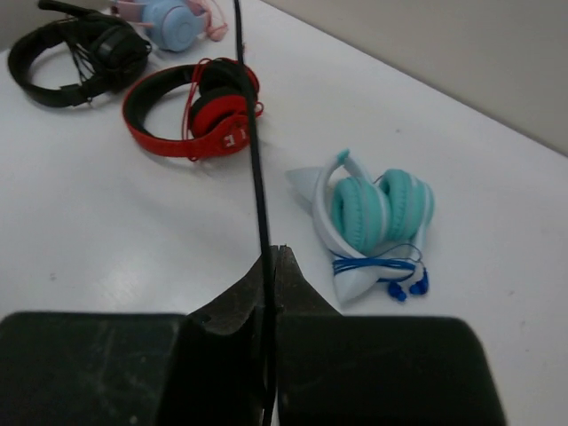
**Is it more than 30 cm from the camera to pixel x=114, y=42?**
Yes.

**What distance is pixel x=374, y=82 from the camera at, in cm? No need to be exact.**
61 cm.

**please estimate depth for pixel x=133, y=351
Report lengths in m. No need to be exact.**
0.03 m.

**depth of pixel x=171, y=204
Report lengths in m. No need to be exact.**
0.43 m.

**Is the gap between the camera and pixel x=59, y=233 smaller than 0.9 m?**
Yes.

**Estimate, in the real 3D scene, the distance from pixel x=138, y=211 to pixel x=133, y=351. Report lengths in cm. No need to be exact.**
43 cm.

